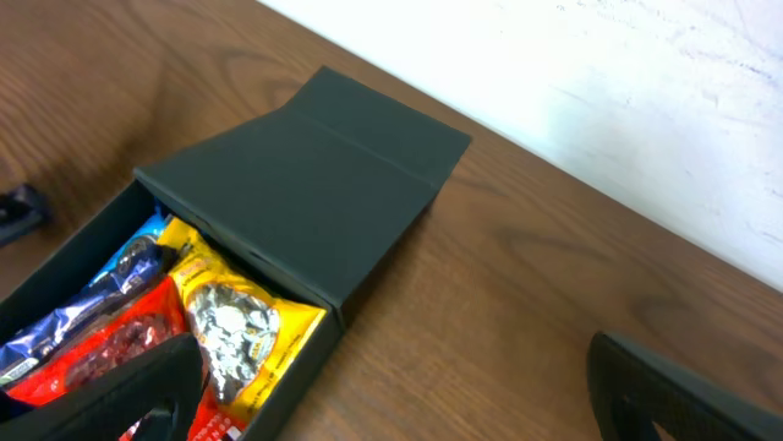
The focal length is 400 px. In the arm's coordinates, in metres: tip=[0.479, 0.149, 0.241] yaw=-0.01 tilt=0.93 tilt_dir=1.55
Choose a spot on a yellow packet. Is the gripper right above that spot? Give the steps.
Yellow packet: at (251, 326)
Going straight down, the gripper lands at: (383, 414)
Error right in the picture ≈ -0.096 m
Error up in the picture ≈ 0.053 m
Picture right, in the arm's axes = (cos(yaw), sin(yaw)) = (cos(-0.01), sin(-0.01)) = (1.000, -0.010)
Picture up, in the arm's axes = (-sin(yaw), cos(yaw)) = (0.010, 1.000)
Move = error right · picture right + error up · picture up = -0.096 · (1.000, -0.010) + 0.053 · (0.010, 1.000) = (-0.095, 0.054) m
New position = tip + move = (0.479, 0.149) + (-0.095, 0.054) = (0.384, 0.203) m
Distance to move = √((-0.095)² + 0.054²) = 0.109 m
Lined up (within 0.02 m)? 0.109 ≥ 0.02, so no
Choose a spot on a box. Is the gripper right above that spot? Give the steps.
Box: at (302, 190)
Going straight down, the gripper lands at: (383, 414)
Error right in the picture ≈ -0.073 m
Error up in the picture ≈ 0.172 m
Picture right, in the arm's axes = (cos(yaw), sin(yaw)) = (cos(-0.01), sin(-0.01)) = (1.000, -0.010)
Picture up, in the arm's axes = (-sin(yaw), cos(yaw)) = (0.010, 1.000)
Move = error right · picture right + error up · picture up = -0.073 · (1.000, -0.010) + 0.172 · (0.010, 1.000) = (-0.071, 0.173) m
New position = tip + move = (0.479, 0.149) + (-0.071, 0.173) = (0.408, 0.322) m
Distance to move = √((-0.071)² + 0.173²) = 0.187 m
Lined up (within 0.02 m)? 0.187 ≥ 0.02, so no
